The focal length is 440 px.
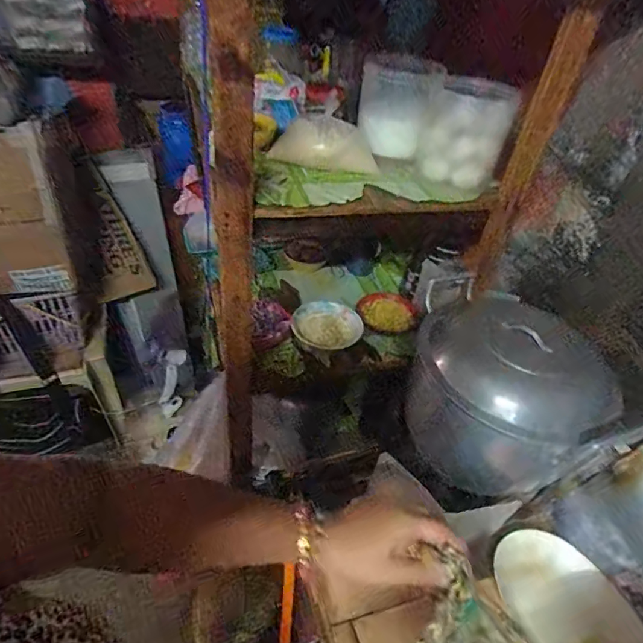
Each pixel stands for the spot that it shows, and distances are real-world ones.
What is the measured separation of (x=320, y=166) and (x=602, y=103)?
459 mm

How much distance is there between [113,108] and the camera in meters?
1.259

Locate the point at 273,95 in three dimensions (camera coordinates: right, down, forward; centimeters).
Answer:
(-9.6, -45.3, 88.9)

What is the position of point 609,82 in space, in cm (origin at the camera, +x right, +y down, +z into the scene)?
(44.8, -37.1, 68.1)

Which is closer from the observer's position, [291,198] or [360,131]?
[291,198]

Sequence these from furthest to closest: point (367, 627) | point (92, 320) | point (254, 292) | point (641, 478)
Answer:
point (92, 320) > point (254, 292) > point (641, 478) > point (367, 627)

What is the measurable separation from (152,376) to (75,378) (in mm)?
217

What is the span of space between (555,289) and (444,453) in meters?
0.392

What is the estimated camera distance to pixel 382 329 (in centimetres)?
98.4

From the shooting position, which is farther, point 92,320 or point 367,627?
point 92,320

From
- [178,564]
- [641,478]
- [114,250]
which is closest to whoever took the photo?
[178,564]

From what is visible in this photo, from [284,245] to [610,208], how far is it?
27.10 inches

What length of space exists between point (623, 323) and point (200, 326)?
1122 mm

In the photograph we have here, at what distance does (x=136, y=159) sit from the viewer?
1345 millimetres

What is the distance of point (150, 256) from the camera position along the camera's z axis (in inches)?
60.64

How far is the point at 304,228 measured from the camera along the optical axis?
3.548ft

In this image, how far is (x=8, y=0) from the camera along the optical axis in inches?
37.38

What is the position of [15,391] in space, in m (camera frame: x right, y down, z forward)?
(-0.892, 0.203, 1.298)

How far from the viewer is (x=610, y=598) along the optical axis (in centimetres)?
61.3

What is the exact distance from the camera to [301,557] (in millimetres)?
392

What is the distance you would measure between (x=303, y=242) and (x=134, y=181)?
649 mm

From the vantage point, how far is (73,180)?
1307 mm

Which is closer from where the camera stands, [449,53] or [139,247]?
[449,53]
